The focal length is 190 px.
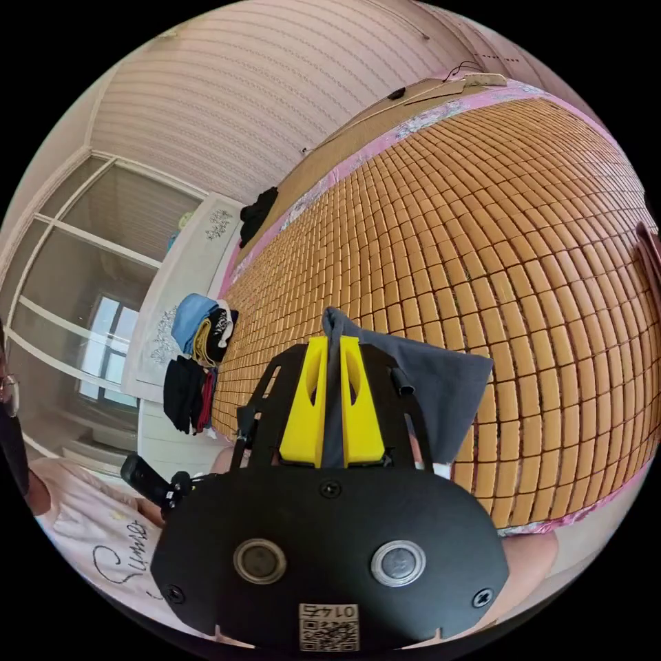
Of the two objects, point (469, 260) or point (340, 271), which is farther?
point (340, 271)

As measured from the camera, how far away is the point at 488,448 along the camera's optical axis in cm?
11.9

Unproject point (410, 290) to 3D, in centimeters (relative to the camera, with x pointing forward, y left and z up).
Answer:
(22.1, -9.5, 5.7)

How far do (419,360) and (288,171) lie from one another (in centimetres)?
166.7

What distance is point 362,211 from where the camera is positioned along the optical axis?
345 millimetres

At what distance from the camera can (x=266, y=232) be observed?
83.9cm

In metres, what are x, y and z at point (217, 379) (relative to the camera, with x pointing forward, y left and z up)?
(0.683, 0.461, -0.166)

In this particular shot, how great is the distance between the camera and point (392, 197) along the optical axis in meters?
0.29

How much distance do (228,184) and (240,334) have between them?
1499mm

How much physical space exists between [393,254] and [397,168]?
0.837ft

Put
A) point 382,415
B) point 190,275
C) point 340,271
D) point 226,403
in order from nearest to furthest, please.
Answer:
point 382,415, point 340,271, point 226,403, point 190,275

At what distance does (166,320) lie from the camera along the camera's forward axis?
904 millimetres

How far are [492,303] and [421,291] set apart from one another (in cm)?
8.3

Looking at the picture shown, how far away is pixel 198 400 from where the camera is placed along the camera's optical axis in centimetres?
61.1

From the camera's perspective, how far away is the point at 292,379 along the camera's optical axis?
0.09m

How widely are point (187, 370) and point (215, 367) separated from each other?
0.383 ft

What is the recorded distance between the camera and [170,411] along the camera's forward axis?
0.60m

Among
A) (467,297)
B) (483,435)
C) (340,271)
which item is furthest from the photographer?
(340,271)

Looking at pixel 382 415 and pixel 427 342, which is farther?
pixel 427 342

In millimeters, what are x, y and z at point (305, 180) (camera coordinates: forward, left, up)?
(741, 131, 750)

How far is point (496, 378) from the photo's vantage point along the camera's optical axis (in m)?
0.13

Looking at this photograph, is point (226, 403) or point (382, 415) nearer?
point (382, 415)
